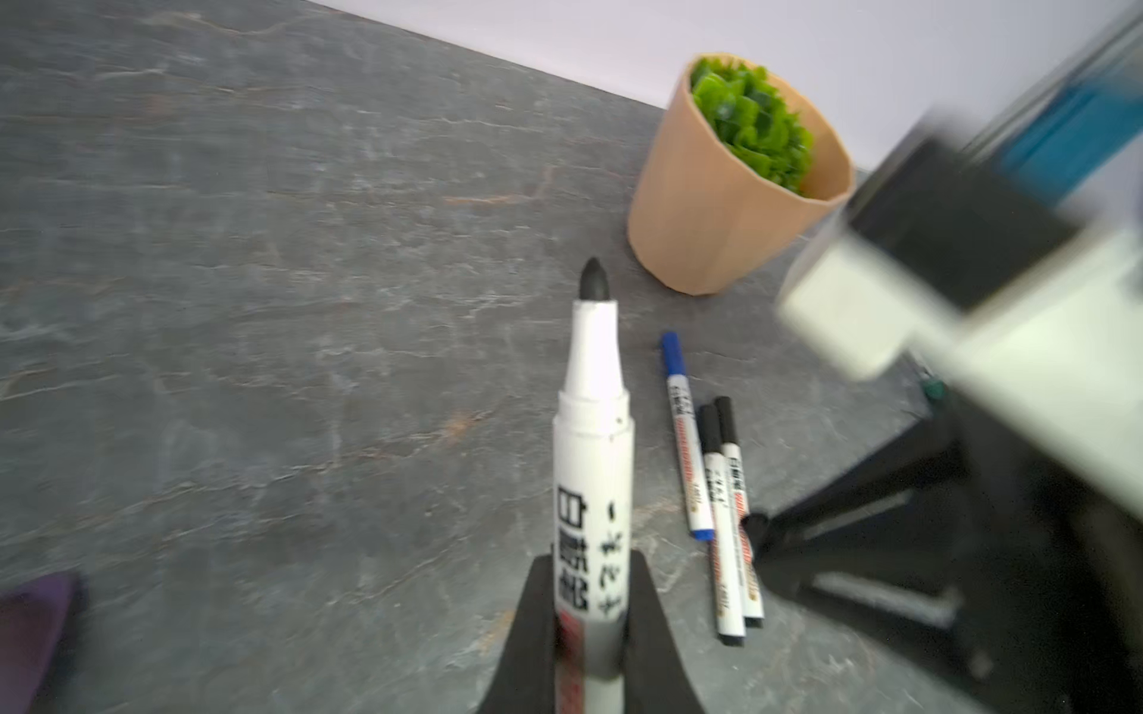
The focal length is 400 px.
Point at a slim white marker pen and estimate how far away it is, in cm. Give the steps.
Location: (593, 427)
Edges: (553, 486), (631, 486)
Apparent size = 631 - 553 = 78 px
Physical size ≈ 1.3 cm
Depth = focal length * physical size / apparent size = 400 * 1.3 / 78 = 6.7 cm
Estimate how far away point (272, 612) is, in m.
0.178
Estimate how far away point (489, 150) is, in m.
0.347
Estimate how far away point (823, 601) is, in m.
0.142
